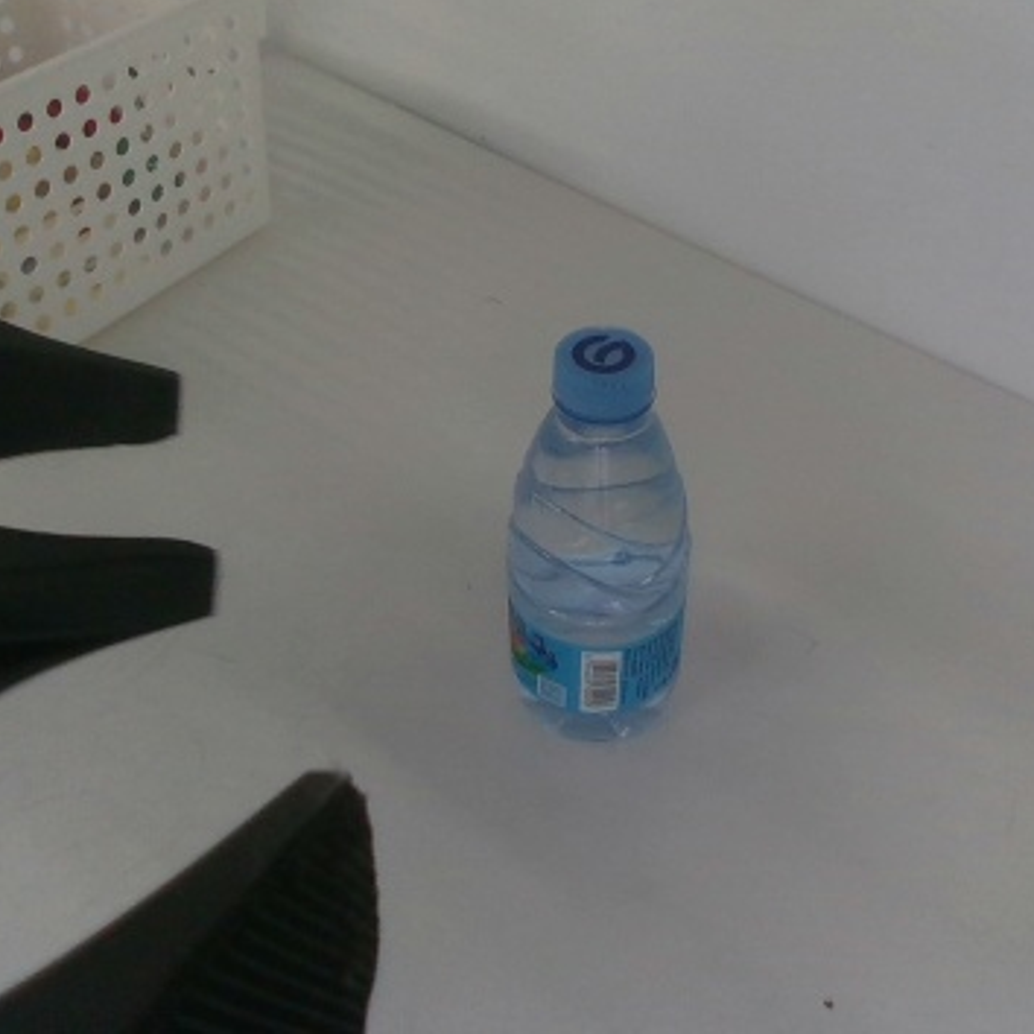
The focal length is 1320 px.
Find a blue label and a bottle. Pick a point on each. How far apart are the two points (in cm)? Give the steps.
Blue label: pixel (579, 679), depth ≈ 46.1 cm
Bottle: pixel (600, 498), depth ≈ 41.6 cm
Difference in the image plane ≈ 6.4 cm
Depth difference = 46.1 − 41.6 = 4.5 cm
Total distance = √(difference in the image plane² + depth difference²) = √(6.4² + 4.5²) = 7.8 cm
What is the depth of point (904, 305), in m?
0.693
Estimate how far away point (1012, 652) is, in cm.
55.5
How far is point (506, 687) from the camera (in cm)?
52.4
